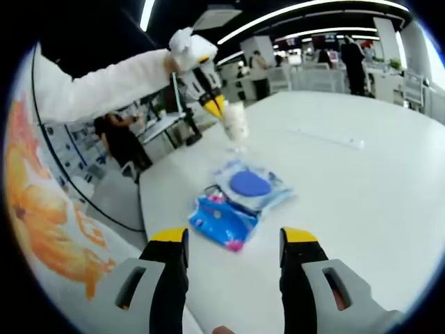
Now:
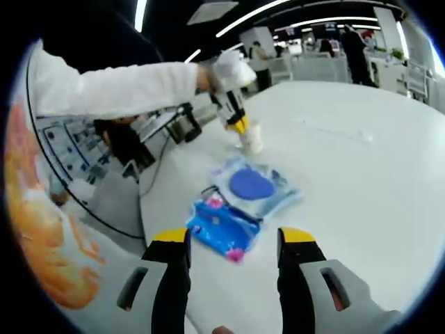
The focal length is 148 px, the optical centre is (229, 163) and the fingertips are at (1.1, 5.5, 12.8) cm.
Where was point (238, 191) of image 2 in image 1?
[238, 188]
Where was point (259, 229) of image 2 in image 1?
[257, 220]
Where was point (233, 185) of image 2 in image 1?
[234, 184]
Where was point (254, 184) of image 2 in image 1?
[252, 183]
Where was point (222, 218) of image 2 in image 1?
[223, 212]
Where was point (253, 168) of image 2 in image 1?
[251, 169]
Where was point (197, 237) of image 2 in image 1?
[199, 230]
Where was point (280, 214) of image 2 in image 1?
[276, 208]
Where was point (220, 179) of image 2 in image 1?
[221, 178]
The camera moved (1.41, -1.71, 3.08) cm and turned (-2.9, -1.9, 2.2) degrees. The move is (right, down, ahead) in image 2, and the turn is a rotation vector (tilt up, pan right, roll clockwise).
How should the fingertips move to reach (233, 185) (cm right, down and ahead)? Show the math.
In image 1: (234, 184)
Lens distortion: small
Corrected for the turn = (234, 184) rotated by (2.9, 1.9, -2.2) degrees = (240, 176)
Parallax in y = 176 − 185 = -9 px, too small to triangulate
Depth by eye ≈ 30.7 cm
Right of the camera = (x − centre x) × depth / focal length = (233 − 229) × 30.7 / 148 = 0.8 cm
Down from the camera = (y − centre y) × depth / focal length = (185 − 163) × 30.7 / 148 = 4.6 cm
From the fingertips = (right, down, depth) − fingertips = (0.8, 4.6, 30.7) − (1.1, 5.5, 12.8) = (-0.3, -0.9, 17.9) cm
Is that point where the fingertips would close? no
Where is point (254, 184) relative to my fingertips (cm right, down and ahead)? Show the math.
In image 1: (252, 183)
Lens distortion: small
Corrected for the turn = (252, 183) rotated by (2.9, 1.9, -2.2) degrees = (258, 175)
Parallax in y = 175 − 184 = -9 px, too small to triangulate
Depth by eye ≈ 29.8 cm
Right of the camera = (x − centre x) × depth / focal length = (254 − 229) × 29.8 / 148 = 5.0 cm
Down from the camera = (y − centre y) × depth / focal length = (184 − 163) × 29.8 / 148 = 4.2 cm
From the fingertips = (right, down, depth) − fingertips = (5.0, 4.2, 29.8) − (1.1, 5.5, 12.8) = (3.9, -1.3, 17.0) cm
Is that point where the fingertips would close? no
